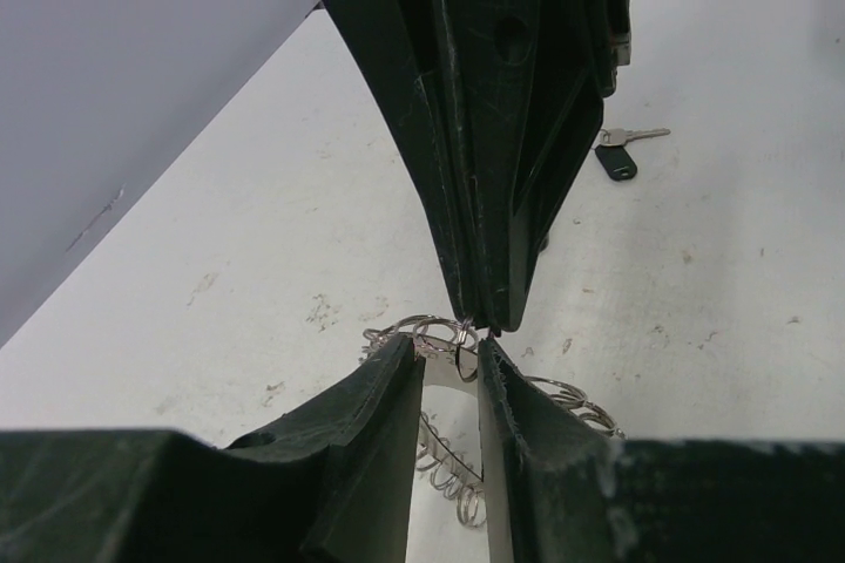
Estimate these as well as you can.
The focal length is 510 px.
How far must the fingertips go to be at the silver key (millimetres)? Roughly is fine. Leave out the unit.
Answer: 316
